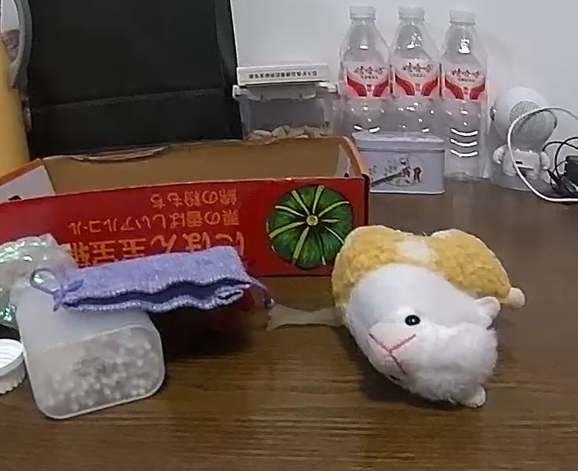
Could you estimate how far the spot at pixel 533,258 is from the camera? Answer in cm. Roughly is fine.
It's roughly 47 centimeters from the lens.
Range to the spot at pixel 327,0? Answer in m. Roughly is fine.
That's 0.77 meters.
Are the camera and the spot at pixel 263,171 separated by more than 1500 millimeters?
No.
